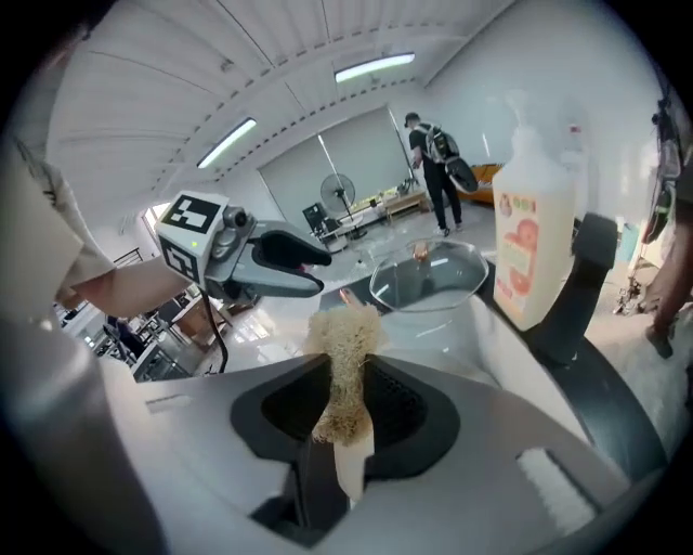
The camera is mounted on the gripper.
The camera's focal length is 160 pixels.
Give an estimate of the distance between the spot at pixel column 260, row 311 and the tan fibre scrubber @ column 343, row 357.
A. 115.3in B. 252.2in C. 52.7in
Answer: A.
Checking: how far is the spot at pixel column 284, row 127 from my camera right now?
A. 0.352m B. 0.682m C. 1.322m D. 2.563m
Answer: D.
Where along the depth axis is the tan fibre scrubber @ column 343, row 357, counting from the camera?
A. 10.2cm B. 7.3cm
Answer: A.
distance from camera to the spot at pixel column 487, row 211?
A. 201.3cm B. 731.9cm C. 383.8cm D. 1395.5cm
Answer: A.
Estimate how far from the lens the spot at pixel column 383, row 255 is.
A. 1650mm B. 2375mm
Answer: B.
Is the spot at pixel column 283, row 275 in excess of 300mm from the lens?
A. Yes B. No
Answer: B.
